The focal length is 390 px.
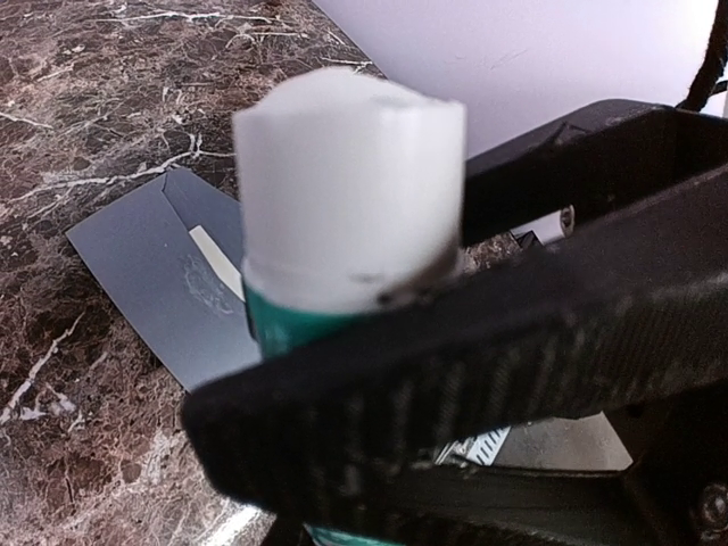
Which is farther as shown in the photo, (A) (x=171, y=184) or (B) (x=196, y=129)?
(B) (x=196, y=129)

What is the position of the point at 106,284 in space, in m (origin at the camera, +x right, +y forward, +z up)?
(-0.189, 0.257, -0.008)

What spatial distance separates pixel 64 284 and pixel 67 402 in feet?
0.29

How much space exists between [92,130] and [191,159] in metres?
0.11

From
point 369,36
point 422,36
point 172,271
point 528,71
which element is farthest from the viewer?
point 369,36

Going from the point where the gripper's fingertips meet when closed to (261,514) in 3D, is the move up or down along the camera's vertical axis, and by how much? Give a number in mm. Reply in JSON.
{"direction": "down", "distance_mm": 129}

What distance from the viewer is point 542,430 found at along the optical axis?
0.46 metres

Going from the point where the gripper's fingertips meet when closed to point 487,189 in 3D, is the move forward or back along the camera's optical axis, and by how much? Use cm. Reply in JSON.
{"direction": "back", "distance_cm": 3.7}

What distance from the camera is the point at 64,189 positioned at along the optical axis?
0.864 feet

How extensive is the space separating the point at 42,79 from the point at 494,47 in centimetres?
63.5

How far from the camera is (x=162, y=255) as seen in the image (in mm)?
290

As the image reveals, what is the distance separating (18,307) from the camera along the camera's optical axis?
0.21 m

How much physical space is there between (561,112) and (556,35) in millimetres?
125

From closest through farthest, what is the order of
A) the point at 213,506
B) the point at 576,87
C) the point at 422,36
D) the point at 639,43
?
the point at 213,506 < the point at 639,43 < the point at 576,87 < the point at 422,36

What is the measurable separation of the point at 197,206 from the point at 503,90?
520mm

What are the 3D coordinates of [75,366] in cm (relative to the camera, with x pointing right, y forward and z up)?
(-19.9, 22.5, -6.6)

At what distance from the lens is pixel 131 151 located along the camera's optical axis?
0.31 metres

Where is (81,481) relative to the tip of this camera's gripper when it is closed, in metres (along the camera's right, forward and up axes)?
(-0.189, 0.103, -0.087)

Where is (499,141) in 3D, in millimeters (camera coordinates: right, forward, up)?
(252, 619, 230)

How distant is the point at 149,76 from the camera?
1.156 ft

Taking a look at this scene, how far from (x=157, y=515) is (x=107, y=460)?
0.05 m

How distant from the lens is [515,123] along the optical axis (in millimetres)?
585

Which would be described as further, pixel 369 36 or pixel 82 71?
pixel 369 36

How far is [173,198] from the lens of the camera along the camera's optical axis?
1.037 ft

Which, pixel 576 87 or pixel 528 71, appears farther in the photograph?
pixel 528 71

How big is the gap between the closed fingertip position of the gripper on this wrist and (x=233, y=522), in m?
0.22

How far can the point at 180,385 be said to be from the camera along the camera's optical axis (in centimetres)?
26.4
